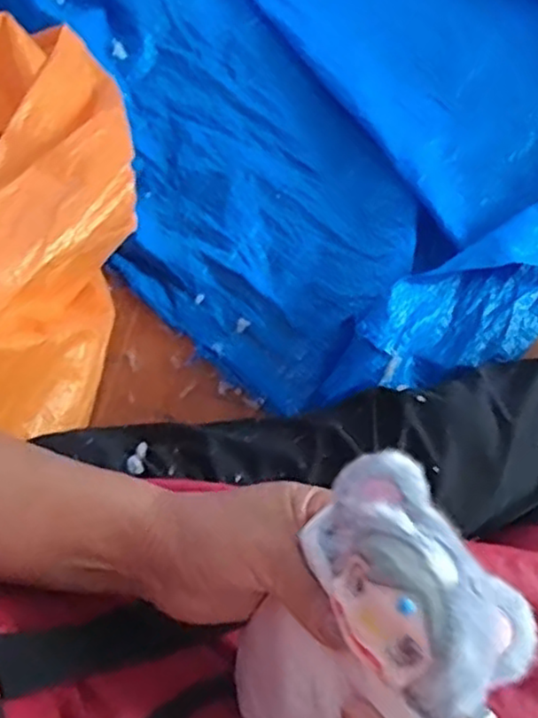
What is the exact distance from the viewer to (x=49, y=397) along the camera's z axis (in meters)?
0.682

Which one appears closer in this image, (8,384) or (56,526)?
(56,526)

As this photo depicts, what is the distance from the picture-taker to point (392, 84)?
94.3 centimetres

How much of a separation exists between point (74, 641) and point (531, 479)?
36.1 cm

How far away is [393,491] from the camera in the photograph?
0.335m

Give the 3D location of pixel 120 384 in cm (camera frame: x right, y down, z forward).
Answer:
(-17.8, 2.7, 86.8)

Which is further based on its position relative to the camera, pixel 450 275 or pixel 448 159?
pixel 448 159

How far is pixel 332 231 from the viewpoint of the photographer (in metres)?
0.886

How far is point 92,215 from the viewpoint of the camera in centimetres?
64.6

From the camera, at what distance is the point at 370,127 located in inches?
35.94

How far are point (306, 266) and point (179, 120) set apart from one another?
0.964 ft

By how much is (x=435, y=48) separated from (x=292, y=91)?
22.8 cm

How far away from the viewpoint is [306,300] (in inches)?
33.63

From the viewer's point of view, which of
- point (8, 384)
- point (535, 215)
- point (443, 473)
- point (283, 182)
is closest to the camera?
point (443, 473)

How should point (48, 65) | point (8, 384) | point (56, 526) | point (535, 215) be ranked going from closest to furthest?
point (56, 526) → point (8, 384) → point (48, 65) → point (535, 215)

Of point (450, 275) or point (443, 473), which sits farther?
point (450, 275)

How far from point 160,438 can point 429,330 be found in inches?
14.74

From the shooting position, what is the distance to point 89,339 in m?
0.718

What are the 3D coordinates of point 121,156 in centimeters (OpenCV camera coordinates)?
(-14.2, -20.0, 67.3)

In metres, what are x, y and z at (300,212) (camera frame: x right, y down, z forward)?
(0.043, -0.199, 0.902)

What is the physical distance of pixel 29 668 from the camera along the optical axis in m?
0.339

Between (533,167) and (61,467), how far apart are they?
2.549ft

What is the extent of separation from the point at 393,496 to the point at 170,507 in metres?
0.117
